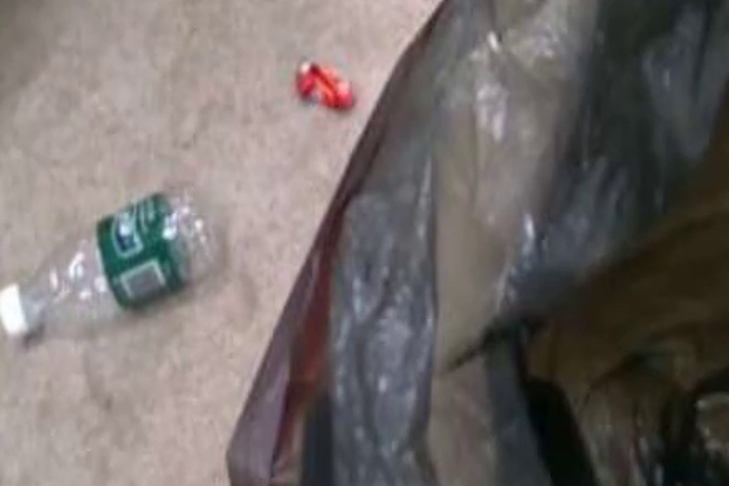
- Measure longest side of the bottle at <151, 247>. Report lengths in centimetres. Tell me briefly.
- The longest visible dimension of the bottle at <151, 247> is 18.6 centimetres.
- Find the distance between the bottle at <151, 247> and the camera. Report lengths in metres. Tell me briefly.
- The depth of the bottle at <151, 247> is 0.686 metres.
